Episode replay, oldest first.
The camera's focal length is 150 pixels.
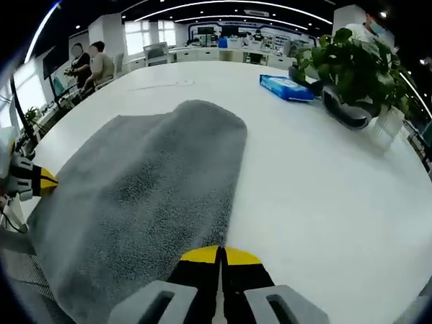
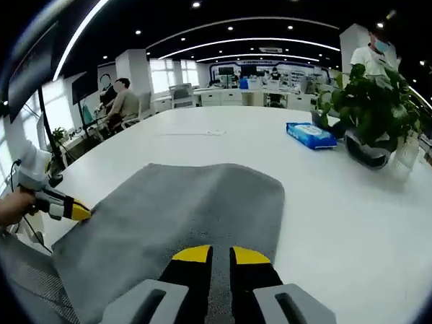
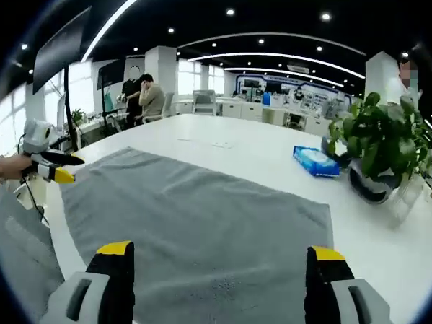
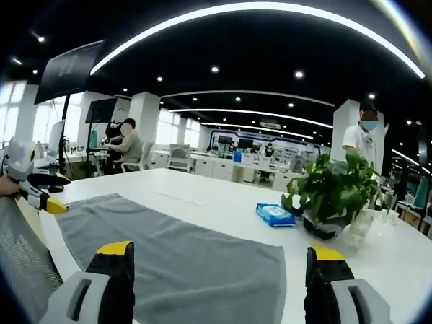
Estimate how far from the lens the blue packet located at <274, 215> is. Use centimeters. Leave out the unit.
50.3
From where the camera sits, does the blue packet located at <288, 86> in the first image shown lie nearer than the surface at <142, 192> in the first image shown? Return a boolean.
false
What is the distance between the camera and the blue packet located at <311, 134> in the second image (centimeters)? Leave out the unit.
38.9
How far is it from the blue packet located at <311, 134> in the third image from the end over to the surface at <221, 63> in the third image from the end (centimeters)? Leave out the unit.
677.3
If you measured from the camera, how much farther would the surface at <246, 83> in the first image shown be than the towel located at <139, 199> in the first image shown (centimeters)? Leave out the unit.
31.6
